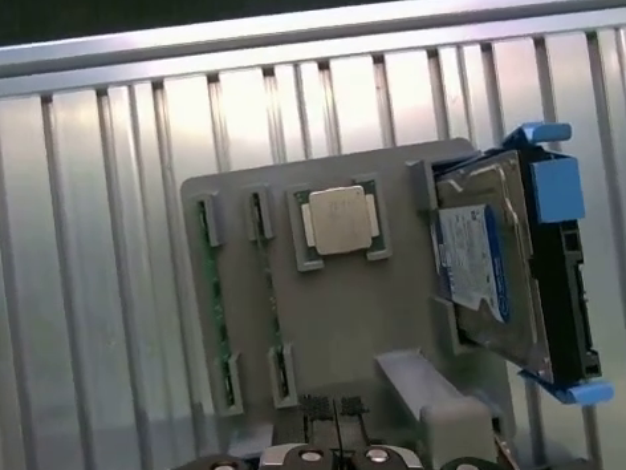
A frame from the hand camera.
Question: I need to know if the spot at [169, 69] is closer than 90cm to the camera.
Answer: yes

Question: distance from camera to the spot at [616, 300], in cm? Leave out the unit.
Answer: 38.3

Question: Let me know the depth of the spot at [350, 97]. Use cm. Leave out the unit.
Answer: 37.3

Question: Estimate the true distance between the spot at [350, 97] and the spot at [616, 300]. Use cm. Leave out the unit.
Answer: 24.4

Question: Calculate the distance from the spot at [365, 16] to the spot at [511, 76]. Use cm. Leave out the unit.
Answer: 11.5

